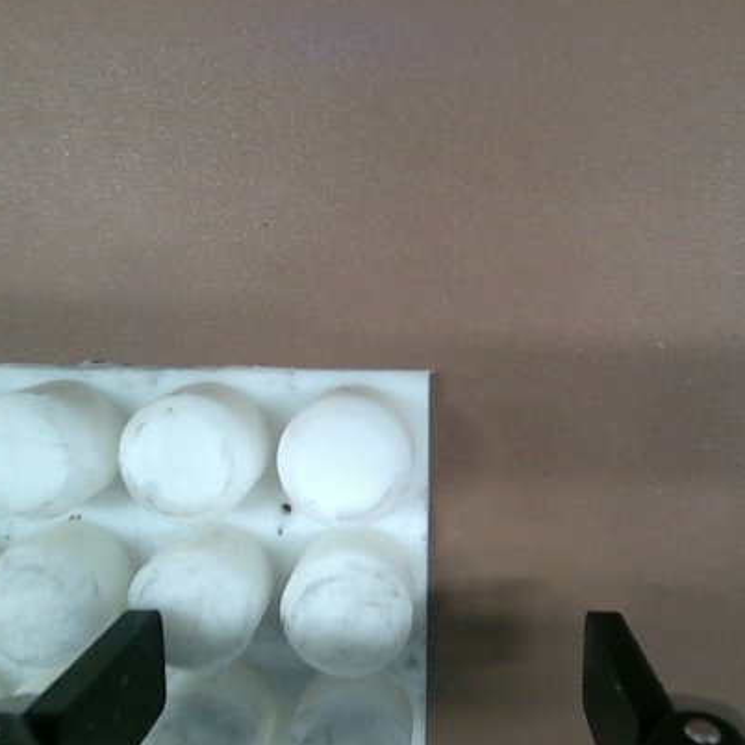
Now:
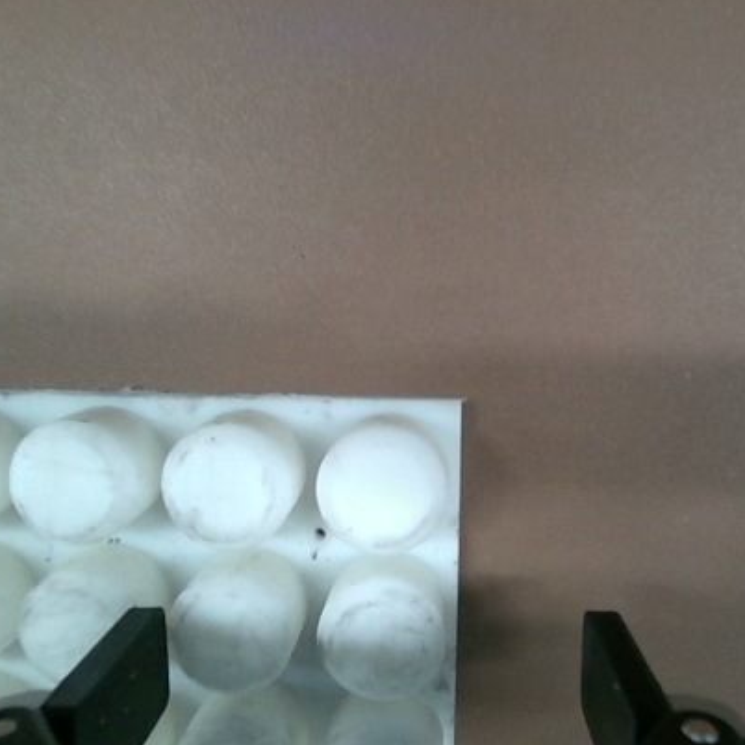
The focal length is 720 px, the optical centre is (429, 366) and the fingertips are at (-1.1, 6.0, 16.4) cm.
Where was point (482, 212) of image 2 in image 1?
[451, 181]
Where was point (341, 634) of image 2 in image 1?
[305, 609]
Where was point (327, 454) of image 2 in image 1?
[288, 425]
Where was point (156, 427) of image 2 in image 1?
[115, 399]
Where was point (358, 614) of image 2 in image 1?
[321, 589]
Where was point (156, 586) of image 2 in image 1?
[117, 563]
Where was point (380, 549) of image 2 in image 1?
[343, 522]
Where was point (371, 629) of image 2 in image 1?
[335, 603]
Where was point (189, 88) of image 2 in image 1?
[147, 51]
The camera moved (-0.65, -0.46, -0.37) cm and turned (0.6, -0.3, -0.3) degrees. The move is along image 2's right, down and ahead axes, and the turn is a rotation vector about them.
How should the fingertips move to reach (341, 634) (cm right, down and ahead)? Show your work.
In image 1: (305, 609)
Lens distortion: small
Without the rotation = (305, 609) rotated by (-0.6, 0.3, 0.3) degrees = (307, 617)
Shift in x = 307 − 341 = -34 px
Pixels from centre = 307 − 429 = -122 px
Depth = (focal length × move right − pixels from centre × move ahead) / shift = (720 × (-0.65) − (-122) × (-0.37)) / (-34) = (-468 − 45.14) / (-34) = -513.14 / (-34) = 15.1 cm
Right of the camera = (x − centre x) × depth / focal length = (341 − 429) × 15.1 / 720 = -1.8 cm
Down from the camera = (y − centre y) × depth / focal length = (634 − 366) × 15.1 / 720 = 5.6 cm
From the fingertips = (right, down, depth) − fingertips = (-1.8, 5.6, 15.1) − (-1.1, 6.0, 16.4) = (-0.7, -0.4, -1.3) cm
Is that point where the fingertips would close? yes
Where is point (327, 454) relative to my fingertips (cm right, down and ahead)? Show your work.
In image 1: (288, 425)
Lens distortion: small
Without the rotation = (288, 425) rotated by (-0.6, 0.3, 0.3) degrees = (291, 432)
Shift in x = 291 − 327 = -36 px
Pixels from centre = 291 − 429 = -138 px
Depth = (focal length × move right − pixels from centre × move ahead) / shift = (720 × (-0.65) − (-138) × (-0.37)) / (-36) = (-468 − 51.06) / (-36) = -519.06 / (-36) = 14.4 cm
Right of the camera = (x − centre x) × depth / focal length = (327 − 429) × 14.4 / 720 = -2.0 cm
Down from the camera = (y − centre y) × depth / focal length = (454 − 366) × 14.4 / 720 = 1.8 cm
From the fingertips = (right, down, depth) − fingertips = (-2.0, 1.8, 14.4) − (-1.1, 6.0, 16.4) = (-0.9, -4.2, -2.0) cm
Is that point where the fingertips would close? no
